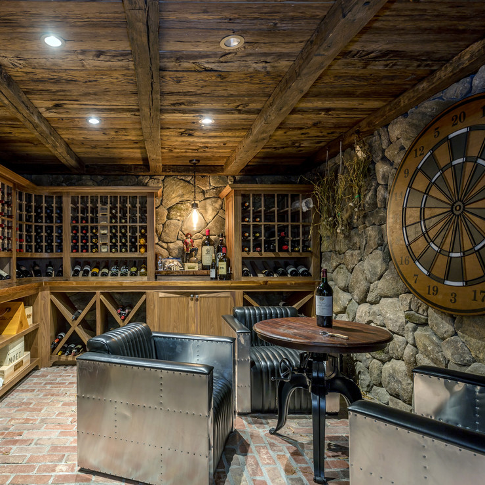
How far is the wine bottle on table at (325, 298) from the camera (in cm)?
230.5
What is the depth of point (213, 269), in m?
4.45
